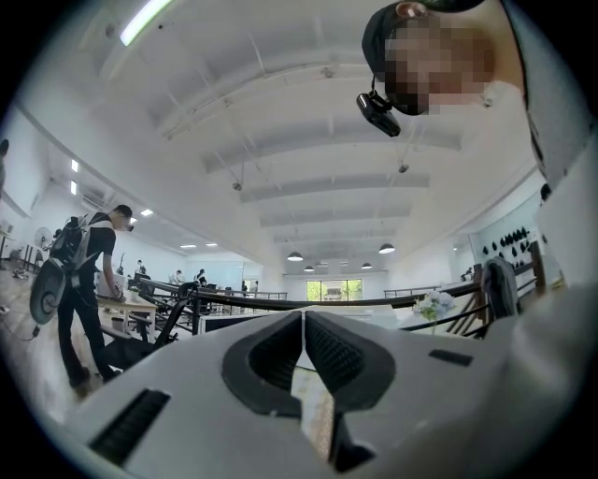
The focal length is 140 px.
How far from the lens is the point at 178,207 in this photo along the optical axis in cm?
226.9

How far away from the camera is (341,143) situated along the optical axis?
217.9 cm

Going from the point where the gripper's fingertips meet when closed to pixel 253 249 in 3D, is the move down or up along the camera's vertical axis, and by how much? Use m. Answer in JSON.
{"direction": "down", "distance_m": 0.325}

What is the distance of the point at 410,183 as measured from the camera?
305.0cm

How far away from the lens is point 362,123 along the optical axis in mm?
1892

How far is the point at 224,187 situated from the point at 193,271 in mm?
4731

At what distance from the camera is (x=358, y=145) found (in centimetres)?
219.3

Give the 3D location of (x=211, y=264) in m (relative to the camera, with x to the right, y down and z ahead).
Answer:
(-4.013, 1.158, 5.737)

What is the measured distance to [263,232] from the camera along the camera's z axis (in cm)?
547.3

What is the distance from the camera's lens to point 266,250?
572.2cm

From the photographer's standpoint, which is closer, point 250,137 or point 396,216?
point 250,137

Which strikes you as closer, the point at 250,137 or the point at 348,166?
the point at 250,137

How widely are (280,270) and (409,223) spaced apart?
6.24 m

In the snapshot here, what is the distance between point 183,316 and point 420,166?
23.165ft

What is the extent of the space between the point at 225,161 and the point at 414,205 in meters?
5.64

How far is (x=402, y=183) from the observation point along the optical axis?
122.46 inches

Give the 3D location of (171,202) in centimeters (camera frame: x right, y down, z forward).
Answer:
(-246.3, -69.7, 209.9)

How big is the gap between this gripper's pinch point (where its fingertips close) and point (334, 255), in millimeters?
7120

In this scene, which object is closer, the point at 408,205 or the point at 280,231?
the point at 408,205

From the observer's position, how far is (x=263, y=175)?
10.349 feet

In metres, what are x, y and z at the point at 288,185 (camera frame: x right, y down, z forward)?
(-0.317, -1.437, 3.656)

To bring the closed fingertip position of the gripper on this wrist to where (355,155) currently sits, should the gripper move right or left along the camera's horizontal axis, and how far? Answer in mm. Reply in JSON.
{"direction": "right", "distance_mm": 1160}

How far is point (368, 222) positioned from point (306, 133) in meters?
3.91

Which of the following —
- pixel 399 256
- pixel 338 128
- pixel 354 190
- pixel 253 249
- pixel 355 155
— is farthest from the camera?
pixel 399 256

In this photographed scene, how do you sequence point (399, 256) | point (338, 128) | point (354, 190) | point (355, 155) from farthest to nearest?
point (399, 256) → point (354, 190) → point (355, 155) → point (338, 128)

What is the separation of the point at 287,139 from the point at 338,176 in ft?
5.08

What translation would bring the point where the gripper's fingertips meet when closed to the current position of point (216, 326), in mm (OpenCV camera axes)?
(-260, 212, 236)
